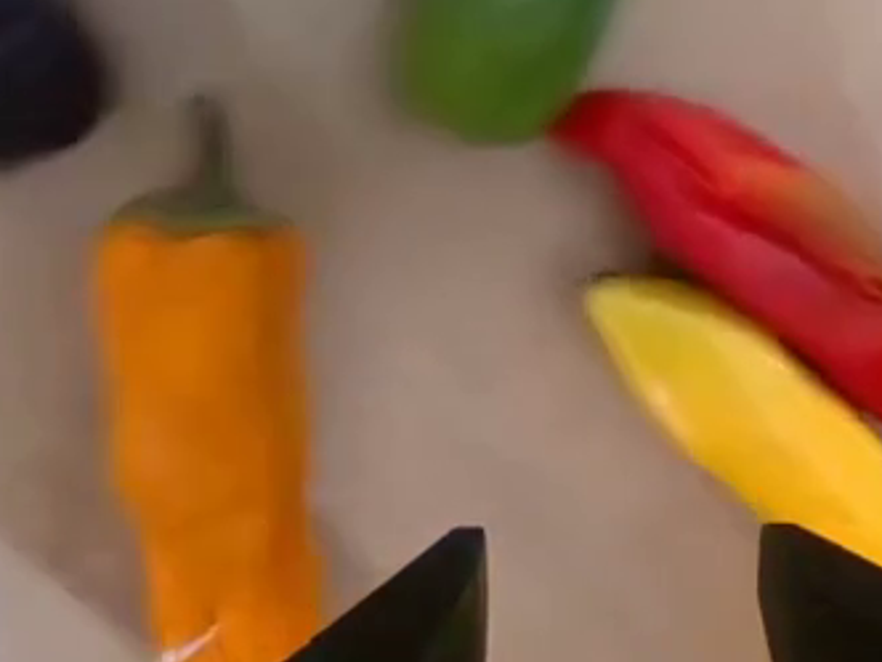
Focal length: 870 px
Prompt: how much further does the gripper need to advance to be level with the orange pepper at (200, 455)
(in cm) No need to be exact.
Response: Roughly 3cm ahead of the tips.

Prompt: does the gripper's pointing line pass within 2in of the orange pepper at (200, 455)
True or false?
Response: false

